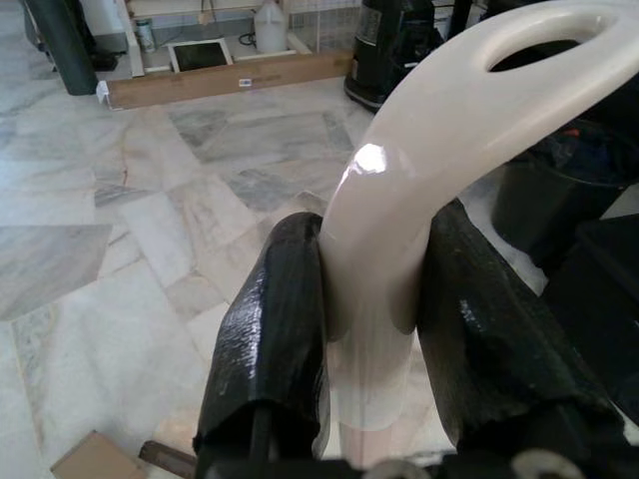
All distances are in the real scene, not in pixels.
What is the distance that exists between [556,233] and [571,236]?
0.036 m

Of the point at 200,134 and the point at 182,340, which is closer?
the point at 182,340

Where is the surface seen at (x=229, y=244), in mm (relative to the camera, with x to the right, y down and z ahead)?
(-243, 31, 1075)

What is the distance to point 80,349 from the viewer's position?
86.0 cm

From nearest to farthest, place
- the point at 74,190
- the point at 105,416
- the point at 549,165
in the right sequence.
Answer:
the point at 105,416, the point at 549,165, the point at 74,190

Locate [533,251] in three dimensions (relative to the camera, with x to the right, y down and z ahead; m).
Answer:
(0.565, 0.050, 1.060)

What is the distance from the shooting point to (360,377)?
97 mm

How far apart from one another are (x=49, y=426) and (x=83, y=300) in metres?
0.282

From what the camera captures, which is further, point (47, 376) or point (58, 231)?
point (58, 231)

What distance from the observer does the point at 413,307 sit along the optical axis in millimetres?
81

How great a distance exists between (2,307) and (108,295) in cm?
23.3

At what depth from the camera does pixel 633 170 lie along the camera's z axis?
3.038 feet

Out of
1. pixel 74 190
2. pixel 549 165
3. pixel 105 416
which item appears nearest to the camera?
pixel 105 416

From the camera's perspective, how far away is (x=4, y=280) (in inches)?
38.50

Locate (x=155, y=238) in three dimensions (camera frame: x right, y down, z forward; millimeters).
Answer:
(-446, 13, 1086)

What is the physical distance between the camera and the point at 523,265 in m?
1.054

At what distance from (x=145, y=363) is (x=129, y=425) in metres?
0.123

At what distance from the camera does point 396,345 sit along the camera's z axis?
0.090m

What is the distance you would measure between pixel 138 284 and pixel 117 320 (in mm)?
102

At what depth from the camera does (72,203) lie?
1180mm

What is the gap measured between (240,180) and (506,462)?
4.018ft

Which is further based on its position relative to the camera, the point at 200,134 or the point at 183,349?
the point at 200,134

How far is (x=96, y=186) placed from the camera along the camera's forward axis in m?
1.236
